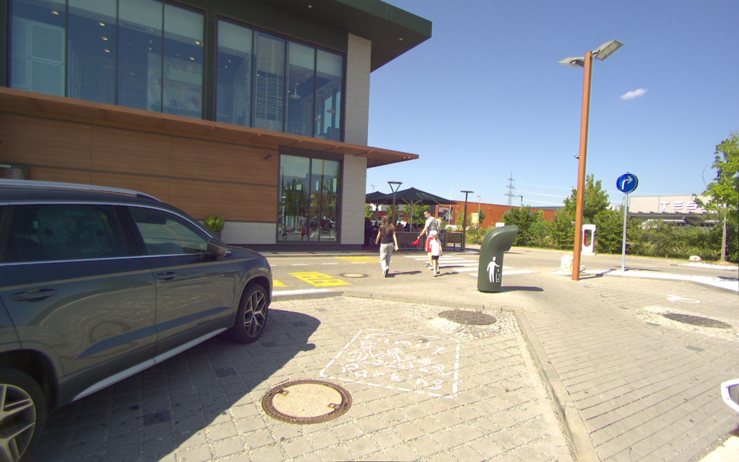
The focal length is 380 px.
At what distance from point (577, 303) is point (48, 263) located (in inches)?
297

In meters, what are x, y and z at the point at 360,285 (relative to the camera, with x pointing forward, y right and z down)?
(7.85, -0.24, 1.04)

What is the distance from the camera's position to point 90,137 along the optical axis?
11337mm

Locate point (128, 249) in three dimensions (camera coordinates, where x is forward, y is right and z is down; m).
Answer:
(2.84, -1.83, 0.11)

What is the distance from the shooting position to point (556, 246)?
2679 cm

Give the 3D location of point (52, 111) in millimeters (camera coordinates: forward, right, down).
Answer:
(10833, -9156, -3364)

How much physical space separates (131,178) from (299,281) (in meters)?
7.31

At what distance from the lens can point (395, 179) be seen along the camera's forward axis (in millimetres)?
16819

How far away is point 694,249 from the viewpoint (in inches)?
836

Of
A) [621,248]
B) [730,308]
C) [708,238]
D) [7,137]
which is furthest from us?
[621,248]

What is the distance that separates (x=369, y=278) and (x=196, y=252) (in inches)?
235

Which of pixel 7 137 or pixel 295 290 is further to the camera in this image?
pixel 7 137

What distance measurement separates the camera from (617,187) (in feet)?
39.5

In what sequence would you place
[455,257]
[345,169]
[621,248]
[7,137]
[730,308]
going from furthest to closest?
[621,248] → [345,169] → [455,257] → [7,137] → [730,308]

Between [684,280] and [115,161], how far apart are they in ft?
56.1

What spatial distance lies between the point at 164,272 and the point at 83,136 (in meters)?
11.1

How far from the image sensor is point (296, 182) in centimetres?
3493

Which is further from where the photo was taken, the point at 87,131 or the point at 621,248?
the point at 621,248

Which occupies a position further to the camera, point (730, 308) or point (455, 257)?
point (455, 257)

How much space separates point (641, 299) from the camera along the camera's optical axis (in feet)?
25.3

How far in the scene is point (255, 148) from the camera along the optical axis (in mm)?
13821

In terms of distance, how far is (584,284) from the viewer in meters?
9.31

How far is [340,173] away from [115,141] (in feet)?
25.4
